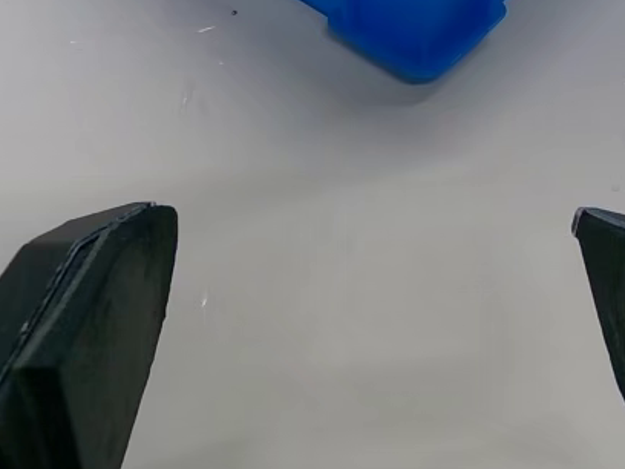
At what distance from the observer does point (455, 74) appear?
0.664 feet

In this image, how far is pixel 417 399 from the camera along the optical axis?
14.0cm

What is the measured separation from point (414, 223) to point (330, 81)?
6.6 cm

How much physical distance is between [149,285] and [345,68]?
0.473ft

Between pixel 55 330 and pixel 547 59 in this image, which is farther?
pixel 547 59

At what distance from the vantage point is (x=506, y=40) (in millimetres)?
208

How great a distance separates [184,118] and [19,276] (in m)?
0.149

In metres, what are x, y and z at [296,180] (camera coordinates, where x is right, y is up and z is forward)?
(-0.006, 0.017, 0.191)

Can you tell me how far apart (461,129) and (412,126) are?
0.016m

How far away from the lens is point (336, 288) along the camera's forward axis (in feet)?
0.544

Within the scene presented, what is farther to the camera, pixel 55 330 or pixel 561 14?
pixel 561 14

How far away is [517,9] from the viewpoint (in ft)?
0.705

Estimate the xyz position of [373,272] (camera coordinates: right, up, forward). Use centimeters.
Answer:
(1.6, -1.0, 16.7)

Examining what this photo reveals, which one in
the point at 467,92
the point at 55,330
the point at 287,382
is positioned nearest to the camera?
the point at 55,330

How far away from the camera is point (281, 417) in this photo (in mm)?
143

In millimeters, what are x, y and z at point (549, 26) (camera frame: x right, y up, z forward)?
(86, 76, 210)

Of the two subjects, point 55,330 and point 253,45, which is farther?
point 253,45

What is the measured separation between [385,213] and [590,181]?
2.48 inches

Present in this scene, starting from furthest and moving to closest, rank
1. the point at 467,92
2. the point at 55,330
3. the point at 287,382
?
1. the point at 467,92
2. the point at 287,382
3. the point at 55,330

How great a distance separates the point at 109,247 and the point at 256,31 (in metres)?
0.172

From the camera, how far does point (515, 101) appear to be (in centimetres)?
19.5

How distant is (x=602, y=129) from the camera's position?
0.185 meters

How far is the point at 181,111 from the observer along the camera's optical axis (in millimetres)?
213
